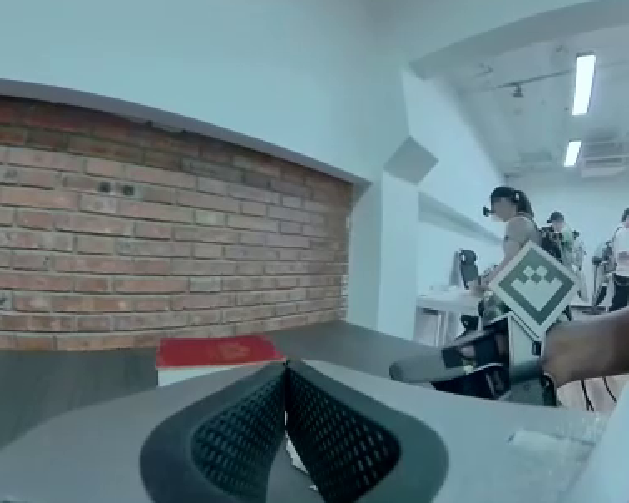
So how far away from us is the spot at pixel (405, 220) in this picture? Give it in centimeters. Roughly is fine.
139 centimeters, roughly.
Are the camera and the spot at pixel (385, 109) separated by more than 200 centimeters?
no
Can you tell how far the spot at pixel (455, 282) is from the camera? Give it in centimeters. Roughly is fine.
Approximately 254 centimeters.
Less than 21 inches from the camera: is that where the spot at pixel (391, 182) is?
no
